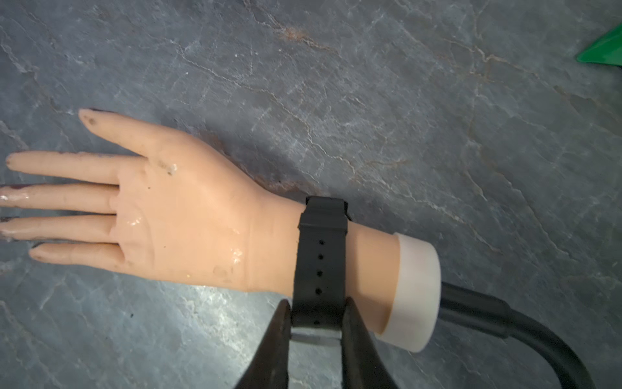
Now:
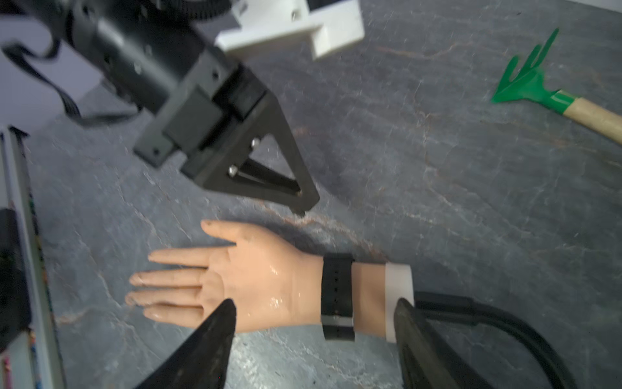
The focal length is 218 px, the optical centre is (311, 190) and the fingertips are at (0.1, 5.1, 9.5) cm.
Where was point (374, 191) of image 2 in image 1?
[390, 160]
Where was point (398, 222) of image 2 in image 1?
[414, 212]
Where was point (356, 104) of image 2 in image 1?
[389, 8]
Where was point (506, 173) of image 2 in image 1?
[564, 170]
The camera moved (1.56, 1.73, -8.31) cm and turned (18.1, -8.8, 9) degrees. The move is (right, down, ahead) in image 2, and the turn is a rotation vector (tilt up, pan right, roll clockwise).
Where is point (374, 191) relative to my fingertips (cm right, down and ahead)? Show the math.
Same point in image 1: (390, 160)
Lens distortion: small
Corrected for the turn = (390, 160) rotated by (-18.1, 8.8, -9) degrees = (430, 214)
Shift in x = 430 − 374 = 56 px
Pixels from centre = 430 − 311 = 119 px
Depth = (focal length × move right − pixels from centre × move ahead) ÷ shift = (218 × 1.56 − 119 × (-8.31)) ÷ 56 = (340.08 − (-988.89)) ÷ 56 = 1328.97 ÷ 56 = 23.7 cm
Right of the camera = (x − centre x) × depth ÷ focal length = (374 − 311) × 23.7 ÷ 218 = 6.8 cm
Down from the camera = (y − centre y) × depth ÷ focal length = (191 − 190) × 23.7 ÷ 218 = 0.1 cm
Offset = (right, down, depth) − fingertips = (6.8, 0.1, 23.7) − (0.1, 5.1, 9.5) = (6.7, -5.0, 14.2) cm
Between the fingers? no
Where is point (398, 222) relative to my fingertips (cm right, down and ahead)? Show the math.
Same point in image 1: (414, 212)
Lens distortion: small
Corrected for the turn = (414, 212) rotated by (-18.1, 8.8, -9) degrees = (478, 269)
Shift in x = 478 − 398 = 80 px
Pixels from centre = 478 − 311 = 167 px
Depth = (focal length × move right − pixels from centre × move ahead) ÷ shift = (218 × 1.56 − 167 × (-8.31)) ÷ 80 = (340.08 − (-1387.77)) ÷ 80 = 1727.85 ÷ 80 = 21.6 cm
Right of the camera ≈ 8.6 cm
Down from the camera ≈ 3.0 cm
Offset = (right, down, depth) − fingertips = (8.6, 3.0, 21.6) − (0.1, 5.1, 9.5) = (8.5, -2.1, 12.1) cm
Between the fingers? no
